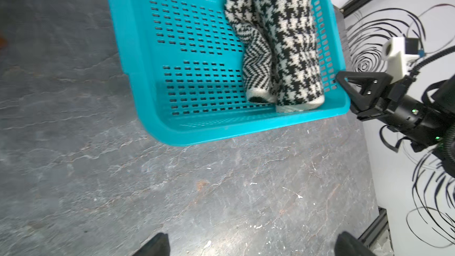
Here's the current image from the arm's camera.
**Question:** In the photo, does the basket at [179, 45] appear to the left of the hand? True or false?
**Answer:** true

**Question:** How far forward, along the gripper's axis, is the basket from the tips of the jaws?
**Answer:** around 9.3 in

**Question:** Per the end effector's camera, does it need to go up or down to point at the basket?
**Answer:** up

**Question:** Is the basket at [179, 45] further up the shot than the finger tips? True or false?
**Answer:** true

